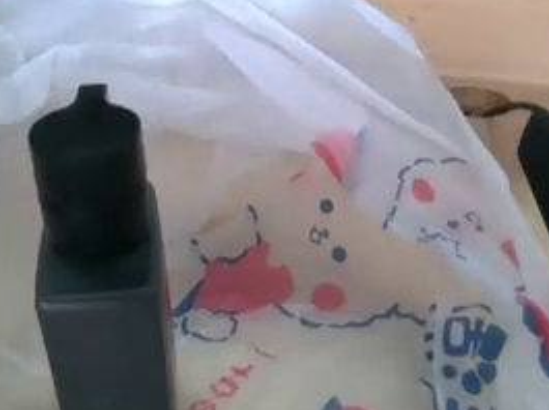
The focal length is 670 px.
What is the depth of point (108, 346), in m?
0.18
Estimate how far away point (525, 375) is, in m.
0.20
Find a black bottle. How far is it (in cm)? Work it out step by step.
Location: (102, 293)
Edge pixels: (38, 306), (166, 290)
Size in the image = sqrt((166 - 38)^2 + (306 - 290)^2) = 129 px
True size ≈ 3.3 cm
Distance from the camera = focal length * true size / size in the image = 670 * 3.3 / 129 = 17.1 cm
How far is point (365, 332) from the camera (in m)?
0.29
